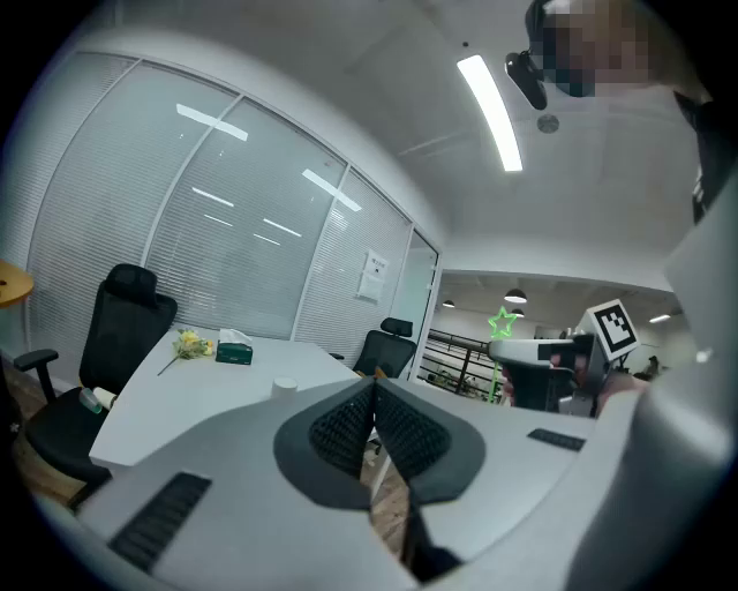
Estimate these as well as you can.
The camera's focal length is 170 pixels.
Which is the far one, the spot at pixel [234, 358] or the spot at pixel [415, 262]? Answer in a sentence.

Of the spot at pixel [234, 358] and the spot at pixel [415, 262], the one sitting further away is the spot at pixel [415, 262].

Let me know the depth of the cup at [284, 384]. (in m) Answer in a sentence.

The estimated depth of the cup at [284, 384] from the camera is 0.47m.

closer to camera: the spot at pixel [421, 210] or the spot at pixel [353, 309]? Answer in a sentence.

In the depth comparison of the spot at pixel [421, 210] and the spot at pixel [353, 309], the closer one is the spot at pixel [353, 309].

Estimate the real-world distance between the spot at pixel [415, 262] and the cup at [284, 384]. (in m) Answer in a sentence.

Taking depth into account, the spot at pixel [415, 262] and the cup at [284, 384] are 2.21m apart.

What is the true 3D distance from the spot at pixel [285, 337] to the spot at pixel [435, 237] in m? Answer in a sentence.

Taking depth into account, the spot at pixel [285, 337] and the spot at pixel [435, 237] are 2.43m apart.

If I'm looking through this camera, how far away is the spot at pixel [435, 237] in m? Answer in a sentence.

Looking through the camera, the spot at pixel [435, 237] is about 2.53m away.

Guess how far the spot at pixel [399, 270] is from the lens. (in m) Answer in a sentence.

The z-distance from the camera to the spot at pixel [399, 270] is 2.05m.

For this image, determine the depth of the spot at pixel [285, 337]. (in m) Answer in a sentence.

The distance from the camera to the spot at pixel [285, 337] is 1.22m.

